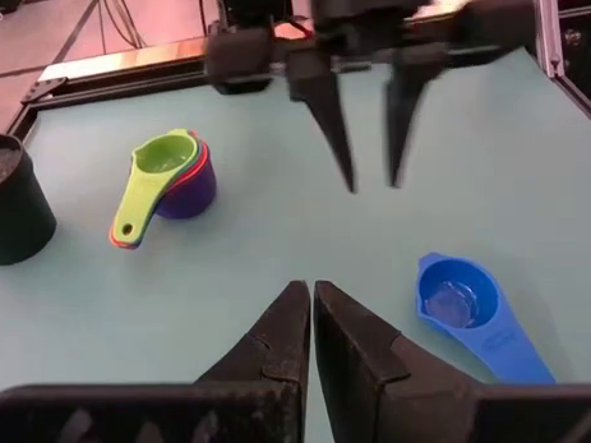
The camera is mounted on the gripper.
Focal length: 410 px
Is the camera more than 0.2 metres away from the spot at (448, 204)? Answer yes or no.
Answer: Yes
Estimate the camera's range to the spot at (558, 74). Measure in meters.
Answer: 0.533 metres
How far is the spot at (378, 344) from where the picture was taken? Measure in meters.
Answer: 0.071 metres
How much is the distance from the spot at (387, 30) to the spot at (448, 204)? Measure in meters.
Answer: 0.217 metres
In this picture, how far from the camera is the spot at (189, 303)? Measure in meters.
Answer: 0.366 metres
